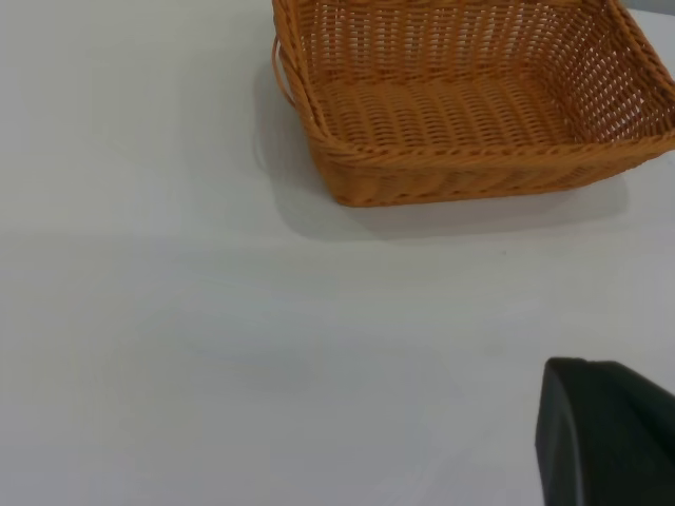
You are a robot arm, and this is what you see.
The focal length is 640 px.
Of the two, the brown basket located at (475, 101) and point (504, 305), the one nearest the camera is point (504, 305).
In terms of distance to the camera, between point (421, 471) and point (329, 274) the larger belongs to point (329, 274).
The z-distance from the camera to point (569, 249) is 487 mm.
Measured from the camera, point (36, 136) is 466 mm away.
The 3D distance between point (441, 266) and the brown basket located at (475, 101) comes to 173 mm.
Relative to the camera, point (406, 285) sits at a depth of 450 mm.
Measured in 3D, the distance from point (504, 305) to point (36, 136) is 353 mm.
